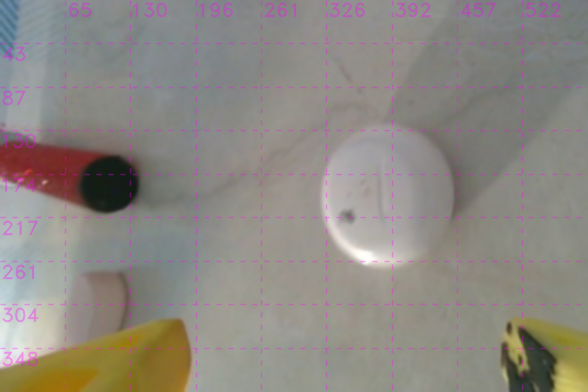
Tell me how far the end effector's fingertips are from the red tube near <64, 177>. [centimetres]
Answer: roughly 25.5 centimetres
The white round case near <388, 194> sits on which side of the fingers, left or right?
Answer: Right, judging by the image.
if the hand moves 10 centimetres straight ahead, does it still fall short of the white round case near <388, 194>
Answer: No
